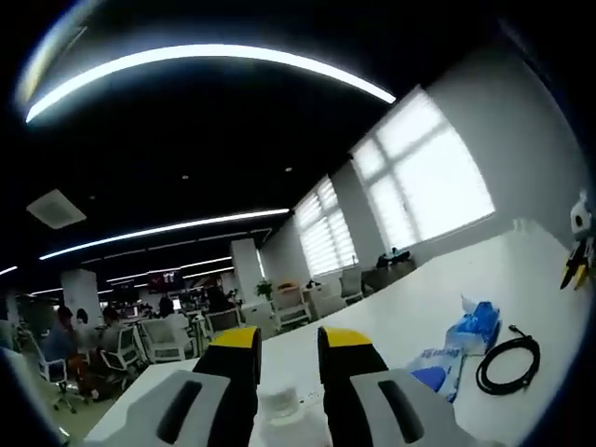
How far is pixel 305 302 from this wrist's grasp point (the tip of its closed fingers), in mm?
3242

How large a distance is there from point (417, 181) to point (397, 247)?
986mm

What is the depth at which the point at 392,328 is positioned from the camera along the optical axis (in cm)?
53.4

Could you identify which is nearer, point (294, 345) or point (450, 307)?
point (450, 307)

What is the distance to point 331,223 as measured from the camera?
13.045 ft

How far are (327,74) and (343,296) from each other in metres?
2.810

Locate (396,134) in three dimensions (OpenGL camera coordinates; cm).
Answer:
(138.9, 137.5, -215.9)

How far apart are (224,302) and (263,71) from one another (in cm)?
286.6

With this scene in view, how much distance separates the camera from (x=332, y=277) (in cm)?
417.0

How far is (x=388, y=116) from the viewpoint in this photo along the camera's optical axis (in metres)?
2.172

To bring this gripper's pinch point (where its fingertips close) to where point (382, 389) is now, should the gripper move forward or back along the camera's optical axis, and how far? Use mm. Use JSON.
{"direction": "back", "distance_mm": 78}

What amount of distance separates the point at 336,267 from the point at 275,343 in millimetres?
3414

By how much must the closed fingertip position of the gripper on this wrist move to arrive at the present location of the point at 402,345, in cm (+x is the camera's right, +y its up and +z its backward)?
(28.5, -23.3, -27.3)

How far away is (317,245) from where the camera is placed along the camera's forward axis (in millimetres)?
4607

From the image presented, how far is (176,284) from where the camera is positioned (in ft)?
9.813

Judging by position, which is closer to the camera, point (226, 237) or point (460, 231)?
point (460, 231)

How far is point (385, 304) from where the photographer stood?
846 millimetres

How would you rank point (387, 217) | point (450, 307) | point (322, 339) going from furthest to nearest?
1. point (387, 217)
2. point (450, 307)
3. point (322, 339)

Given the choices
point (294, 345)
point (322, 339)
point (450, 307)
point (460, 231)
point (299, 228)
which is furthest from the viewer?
point (299, 228)

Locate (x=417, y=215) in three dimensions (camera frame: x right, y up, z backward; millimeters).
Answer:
(1585, 259, -2163)

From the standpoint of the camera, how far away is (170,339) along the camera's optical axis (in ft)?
6.072

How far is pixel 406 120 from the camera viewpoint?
1931mm

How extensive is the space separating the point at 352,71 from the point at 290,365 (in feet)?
7.361

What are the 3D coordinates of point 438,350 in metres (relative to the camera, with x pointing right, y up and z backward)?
(0.284, -0.227, -0.260)

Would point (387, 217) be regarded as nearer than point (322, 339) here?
No

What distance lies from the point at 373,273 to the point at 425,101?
7.688 ft

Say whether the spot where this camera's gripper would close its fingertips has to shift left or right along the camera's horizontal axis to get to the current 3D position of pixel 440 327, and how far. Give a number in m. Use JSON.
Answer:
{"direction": "right", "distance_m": 0.396}
